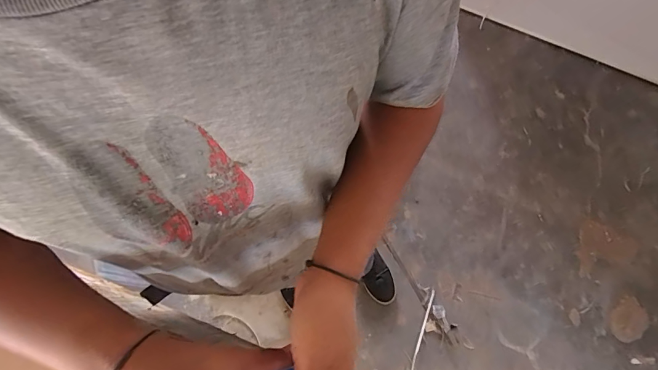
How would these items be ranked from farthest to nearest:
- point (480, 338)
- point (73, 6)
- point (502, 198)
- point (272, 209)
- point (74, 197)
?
point (502, 198)
point (480, 338)
point (272, 209)
point (74, 197)
point (73, 6)

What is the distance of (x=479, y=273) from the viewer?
4.388 feet

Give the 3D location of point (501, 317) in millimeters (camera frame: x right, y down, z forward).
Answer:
(620, 474, 1298)

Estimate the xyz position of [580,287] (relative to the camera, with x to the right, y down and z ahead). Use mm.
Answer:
(934, 379, 1334)

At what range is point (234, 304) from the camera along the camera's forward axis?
1.284 meters

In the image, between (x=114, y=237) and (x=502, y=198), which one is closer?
(x=114, y=237)

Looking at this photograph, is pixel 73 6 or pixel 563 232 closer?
pixel 73 6

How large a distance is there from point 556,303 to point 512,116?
77.0cm

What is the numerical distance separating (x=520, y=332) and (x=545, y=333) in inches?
3.62

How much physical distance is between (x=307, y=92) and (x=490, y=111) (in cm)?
154.3

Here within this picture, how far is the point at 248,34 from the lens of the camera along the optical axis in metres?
0.188

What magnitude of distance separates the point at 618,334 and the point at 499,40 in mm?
1279

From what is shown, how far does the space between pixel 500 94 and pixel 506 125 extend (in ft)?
0.515

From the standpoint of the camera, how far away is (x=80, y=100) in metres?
0.186

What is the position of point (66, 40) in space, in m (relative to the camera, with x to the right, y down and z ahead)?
(-0.110, -0.061, 0.161)

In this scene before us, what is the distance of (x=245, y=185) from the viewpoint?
269mm

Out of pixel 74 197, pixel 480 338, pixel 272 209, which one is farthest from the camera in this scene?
pixel 480 338

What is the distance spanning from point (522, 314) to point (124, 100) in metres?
1.459

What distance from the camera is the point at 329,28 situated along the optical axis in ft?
0.678

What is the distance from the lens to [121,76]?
17.7 centimetres

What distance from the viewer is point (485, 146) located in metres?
1.518

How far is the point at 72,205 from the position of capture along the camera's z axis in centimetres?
22.4

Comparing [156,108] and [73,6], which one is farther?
[156,108]
